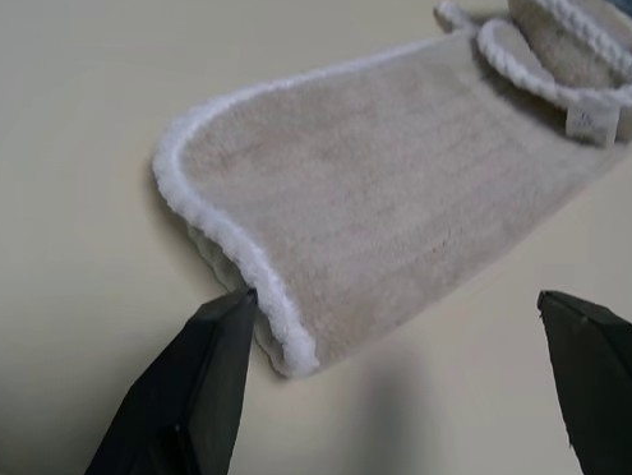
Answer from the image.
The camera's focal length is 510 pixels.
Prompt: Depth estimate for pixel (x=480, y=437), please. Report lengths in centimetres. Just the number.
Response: 18.1

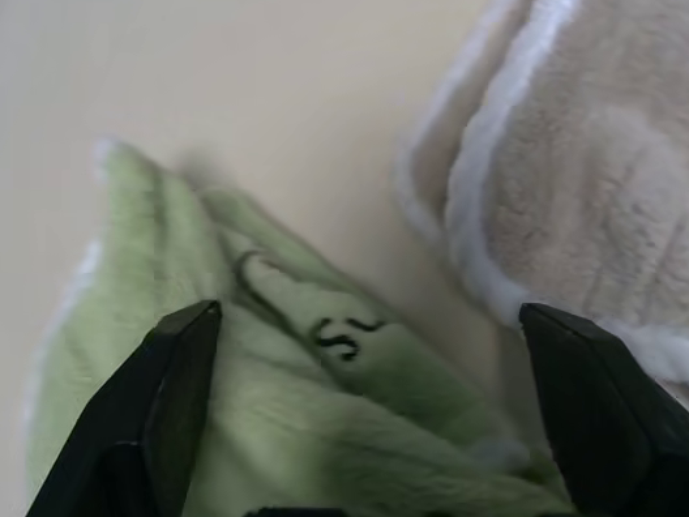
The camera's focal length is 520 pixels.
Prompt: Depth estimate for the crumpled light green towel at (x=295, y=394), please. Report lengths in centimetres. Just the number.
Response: 13.7

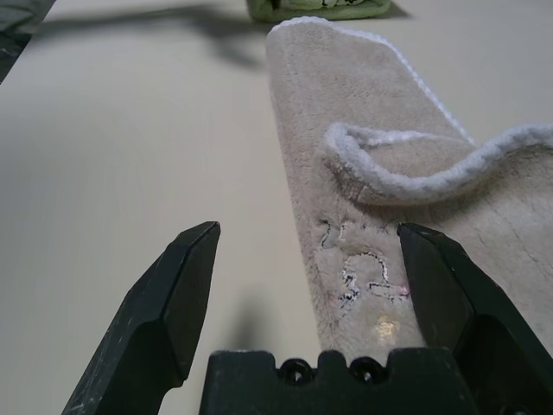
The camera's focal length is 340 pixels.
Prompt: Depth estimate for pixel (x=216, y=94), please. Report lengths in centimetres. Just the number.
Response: 28.7

